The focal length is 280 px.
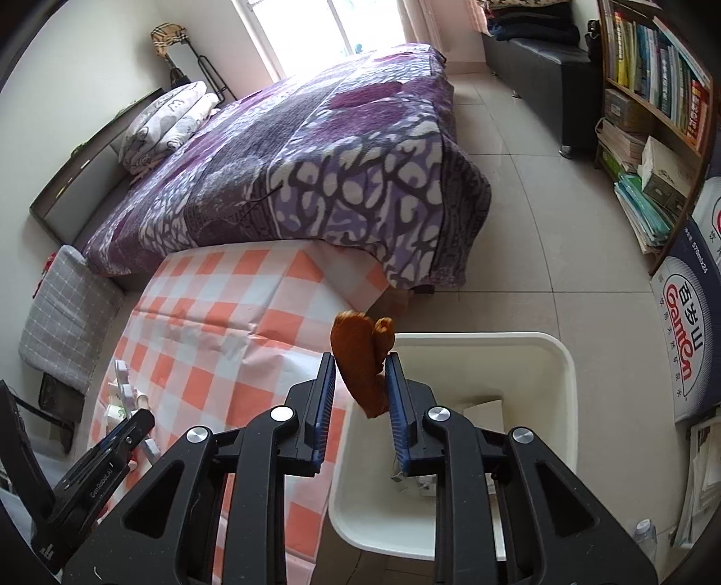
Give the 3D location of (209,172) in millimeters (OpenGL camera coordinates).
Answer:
(-361, 291, -549)

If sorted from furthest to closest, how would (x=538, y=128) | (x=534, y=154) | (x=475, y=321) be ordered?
1. (x=538, y=128)
2. (x=534, y=154)
3. (x=475, y=321)

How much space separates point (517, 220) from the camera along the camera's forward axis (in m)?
0.652

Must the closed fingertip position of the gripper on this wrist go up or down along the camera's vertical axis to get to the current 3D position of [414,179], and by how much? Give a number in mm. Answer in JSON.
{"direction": "up", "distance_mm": 194}

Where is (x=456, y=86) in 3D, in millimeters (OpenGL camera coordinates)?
(636, 1377, -1381)

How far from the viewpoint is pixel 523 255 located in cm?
59.2

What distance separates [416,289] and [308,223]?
0.934ft

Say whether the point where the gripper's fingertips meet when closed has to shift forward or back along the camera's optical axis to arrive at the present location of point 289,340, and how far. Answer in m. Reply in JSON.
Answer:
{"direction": "forward", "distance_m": 0.211}

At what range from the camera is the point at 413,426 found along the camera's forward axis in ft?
0.244

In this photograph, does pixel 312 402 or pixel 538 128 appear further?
pixel 538 128

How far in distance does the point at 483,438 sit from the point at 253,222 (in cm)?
50.1

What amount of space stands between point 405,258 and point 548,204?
0.589m

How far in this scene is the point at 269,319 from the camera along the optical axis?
358 mm

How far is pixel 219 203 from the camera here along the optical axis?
479 mm

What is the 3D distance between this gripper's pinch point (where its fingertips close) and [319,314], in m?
0.237

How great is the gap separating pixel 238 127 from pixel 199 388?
89.3 centimetres

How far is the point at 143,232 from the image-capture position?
622 mm

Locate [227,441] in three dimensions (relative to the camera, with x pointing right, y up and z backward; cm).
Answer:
(-4.1, -4.6, -7.0)

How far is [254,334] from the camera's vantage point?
1.135 feet

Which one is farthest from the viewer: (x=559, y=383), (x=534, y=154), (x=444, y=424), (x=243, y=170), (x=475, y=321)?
(x=534, y=154)

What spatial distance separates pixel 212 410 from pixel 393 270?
1.075 feet

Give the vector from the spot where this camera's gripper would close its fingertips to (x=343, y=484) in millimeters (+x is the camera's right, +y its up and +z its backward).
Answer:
(-18, -148, -93)

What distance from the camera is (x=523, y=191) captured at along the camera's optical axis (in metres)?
0.705

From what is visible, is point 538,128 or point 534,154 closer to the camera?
point 534,154

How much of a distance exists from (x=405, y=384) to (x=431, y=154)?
356mm

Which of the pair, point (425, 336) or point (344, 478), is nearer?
point (344, 478)

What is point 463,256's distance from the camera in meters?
0.425
